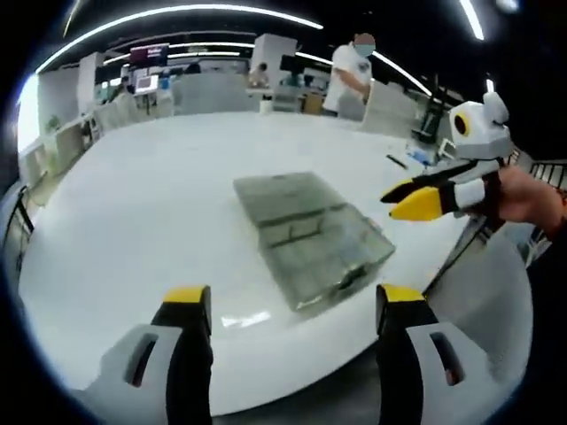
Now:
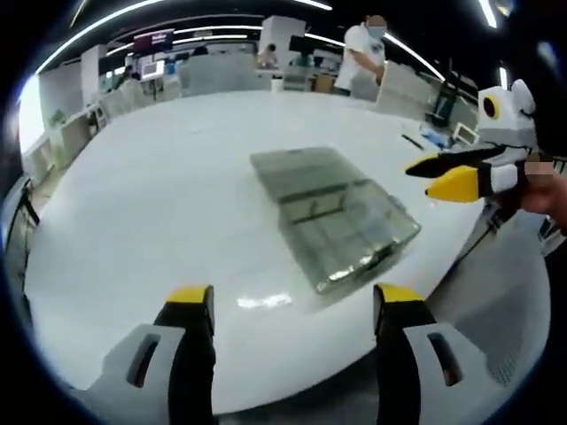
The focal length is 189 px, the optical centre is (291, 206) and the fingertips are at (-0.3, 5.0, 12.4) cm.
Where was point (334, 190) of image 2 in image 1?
[312, 215]
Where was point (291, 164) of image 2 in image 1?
[272, 189]
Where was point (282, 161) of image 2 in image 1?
[264, 187]
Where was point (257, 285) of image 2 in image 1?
[238, 302]
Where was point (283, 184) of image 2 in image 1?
[263, 209]
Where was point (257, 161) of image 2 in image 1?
[240, 187]
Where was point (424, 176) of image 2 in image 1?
[395, 201]
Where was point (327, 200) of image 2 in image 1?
[305, 224]
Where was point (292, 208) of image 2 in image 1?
[271, 232]
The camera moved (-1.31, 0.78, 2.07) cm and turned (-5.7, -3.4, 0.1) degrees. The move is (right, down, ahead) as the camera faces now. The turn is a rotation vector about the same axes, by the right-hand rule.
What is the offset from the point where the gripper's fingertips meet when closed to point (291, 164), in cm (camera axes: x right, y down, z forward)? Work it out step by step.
Match in image 1: (272, 189)
Lens distortion: small
With the camera's turn undone = (272, 189) rotated by (5.7, 3.4, -0.1) degrees = (283, 170)
Disparity in x = 283 - 291 = -8 px, too small to triangulate
Depth by eye ~ 32.4 cm
Right of the camera = (x - centre x) * depth / focal length = (291 - 291) * 32.4 / 189 = 0.0 cm
Down from the camera = (y - centre y) * depth / focal length = (164 - 206) * 32.4 / 189 = -7.2 cm
From the fingertips = (right, down, depth) - fingertips = (0.0, -7.2, 32.4) - (-0.3, 5.0, 12.4) = (0.3, -12.2, 20.0) cm
Is that point where the fingertips would close? no
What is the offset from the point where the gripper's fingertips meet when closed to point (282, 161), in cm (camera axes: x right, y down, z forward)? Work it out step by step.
Match in image 1: (264, 187)
Lens distortion: small
With the camera's turn undone = (264, 187) rotated by (5.7, 3.4, -0.1) degrees = (275, 168)
Disparity in x = 275 - 282 = -7 px, too small to triangulate
Depth by eye ~ 32.2 cm
Right of the camera = (x - centre x) * depth / focal length = (282 - 291) * 32.2 / 189 = -1.5 cm
Down from the camera = (y - centre y) * depth / focal length = (161 - 206) * 32.2 / 189 = -7.7 cm
From the fingertips = (right, down, depth) - fingertips = (-1.5, -7.7, 32.2) - (-0.3, 5.0, 12.4) = (-1.2, -12.7, 19.8) cm
Is that point where the fingertips would close? no
